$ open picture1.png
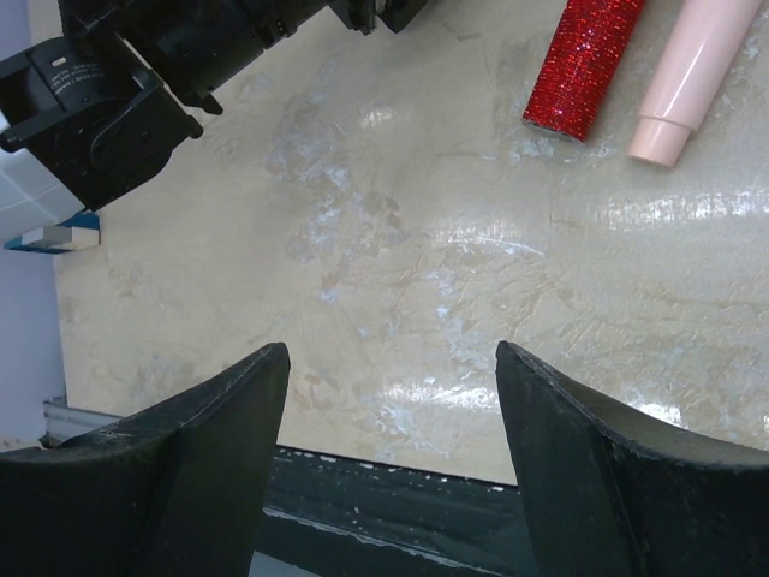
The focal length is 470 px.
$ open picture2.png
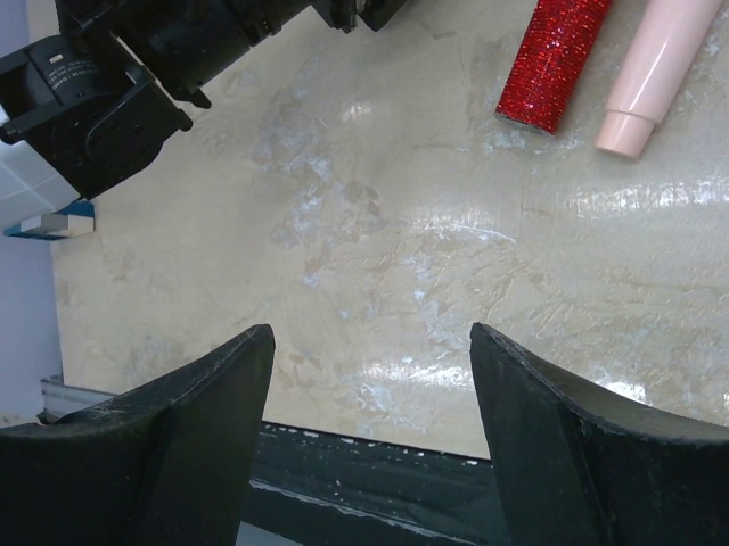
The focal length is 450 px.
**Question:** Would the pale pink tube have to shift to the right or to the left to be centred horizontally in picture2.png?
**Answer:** left

